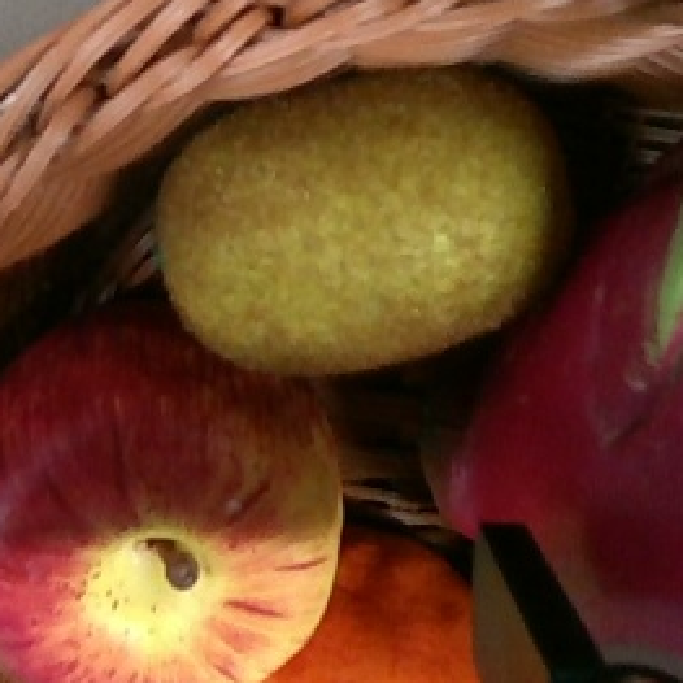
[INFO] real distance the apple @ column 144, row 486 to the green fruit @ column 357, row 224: 55 millimetres.
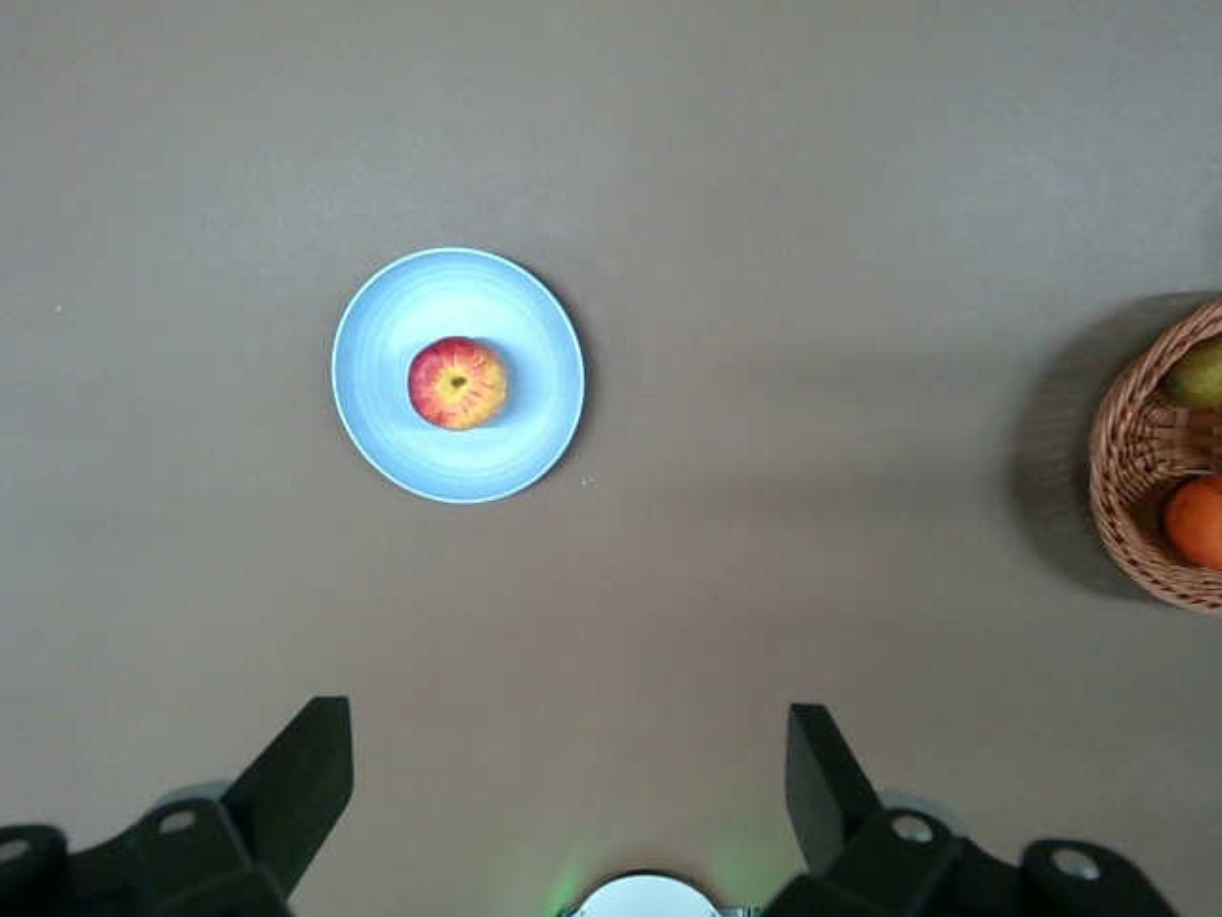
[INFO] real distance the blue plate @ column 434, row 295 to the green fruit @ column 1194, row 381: 559 millimetres.
